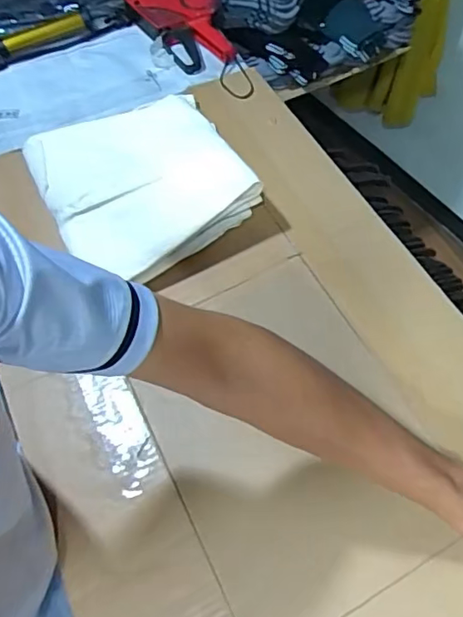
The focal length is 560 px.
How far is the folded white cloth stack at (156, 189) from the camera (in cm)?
72.7
